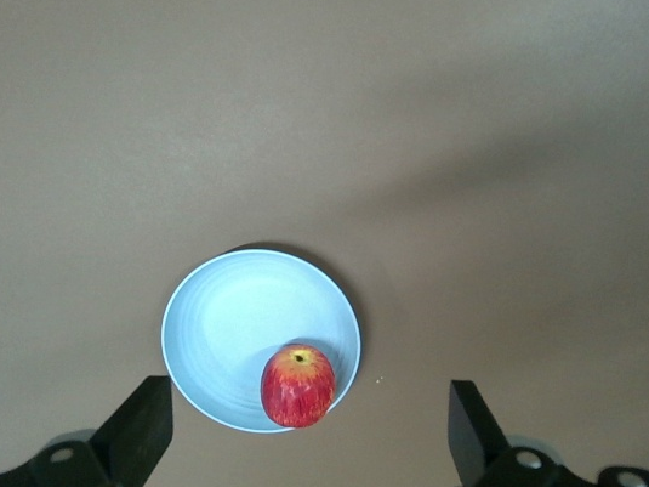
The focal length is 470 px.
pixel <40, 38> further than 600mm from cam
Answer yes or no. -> no
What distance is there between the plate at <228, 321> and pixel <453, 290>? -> 231mm
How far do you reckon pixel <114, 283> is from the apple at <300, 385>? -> 220mm
